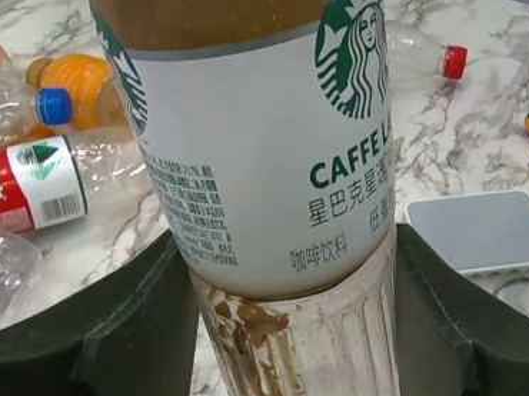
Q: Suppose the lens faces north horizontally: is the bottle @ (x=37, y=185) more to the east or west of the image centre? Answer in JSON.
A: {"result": "west"}
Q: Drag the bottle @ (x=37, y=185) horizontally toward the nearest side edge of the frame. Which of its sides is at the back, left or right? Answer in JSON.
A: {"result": "right"}
